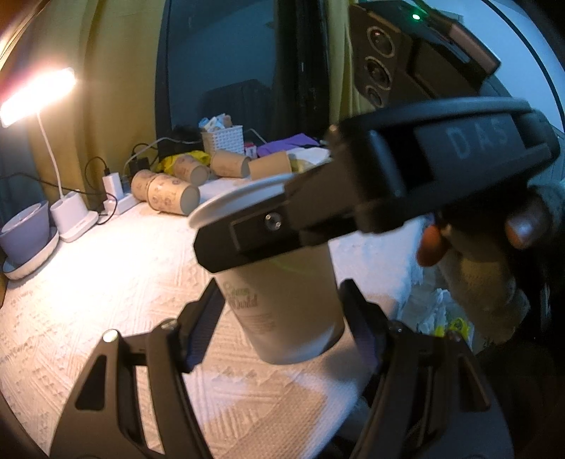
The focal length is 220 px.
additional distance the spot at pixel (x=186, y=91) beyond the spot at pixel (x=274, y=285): 47.2 cm
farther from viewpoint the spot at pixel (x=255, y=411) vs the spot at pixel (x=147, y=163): The spot at pixel (x=147, y=163)
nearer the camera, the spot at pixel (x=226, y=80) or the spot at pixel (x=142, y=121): The spot at pixel (x=142, y=121)
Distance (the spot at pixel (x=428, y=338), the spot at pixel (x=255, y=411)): 11.3 cm
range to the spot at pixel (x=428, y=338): 6.6 cm
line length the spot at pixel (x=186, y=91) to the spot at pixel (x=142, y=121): 22.6 cm
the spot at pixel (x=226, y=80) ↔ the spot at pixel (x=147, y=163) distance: 51.5 cm
